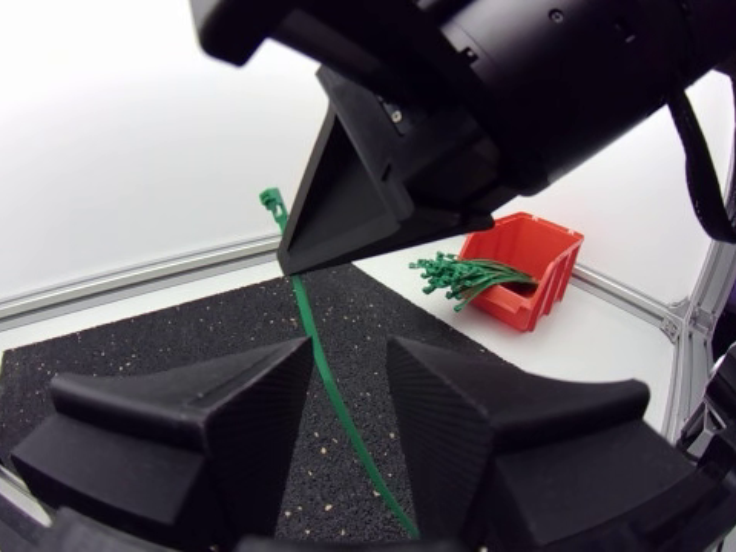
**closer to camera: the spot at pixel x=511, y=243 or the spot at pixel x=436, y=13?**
spot at pixel x=436, y=13

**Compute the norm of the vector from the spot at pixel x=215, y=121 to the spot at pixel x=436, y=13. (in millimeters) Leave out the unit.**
540

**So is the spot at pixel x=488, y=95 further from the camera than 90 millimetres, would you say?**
No.

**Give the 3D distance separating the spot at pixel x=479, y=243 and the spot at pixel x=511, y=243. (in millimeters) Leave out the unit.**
128

